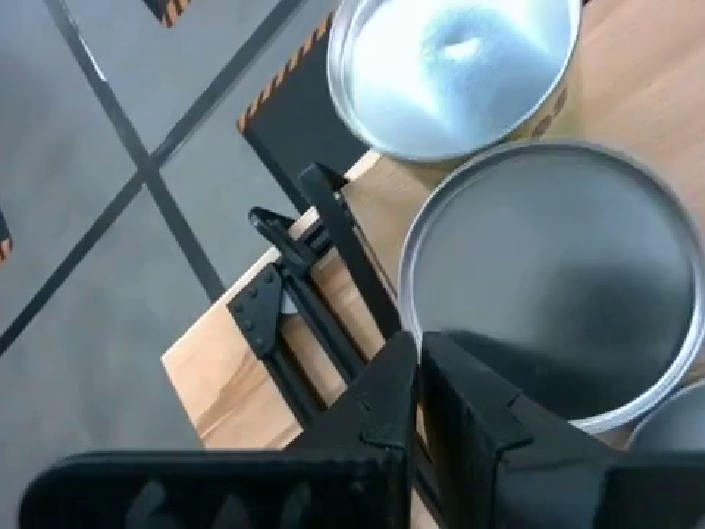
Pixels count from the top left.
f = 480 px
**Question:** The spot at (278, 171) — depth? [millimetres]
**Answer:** The depth is 1450 millimetres.

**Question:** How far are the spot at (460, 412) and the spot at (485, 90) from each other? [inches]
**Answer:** Straight line: 3.3 inches.

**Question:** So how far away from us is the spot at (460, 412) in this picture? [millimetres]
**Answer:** 71 millimetres or so.

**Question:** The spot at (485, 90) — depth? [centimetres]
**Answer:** It's roughly 11.8 centimetres from the lens.

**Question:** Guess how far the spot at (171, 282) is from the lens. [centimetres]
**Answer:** Its depth is about 163.8 centimetres.

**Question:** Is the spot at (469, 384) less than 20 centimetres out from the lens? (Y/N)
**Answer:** Y.

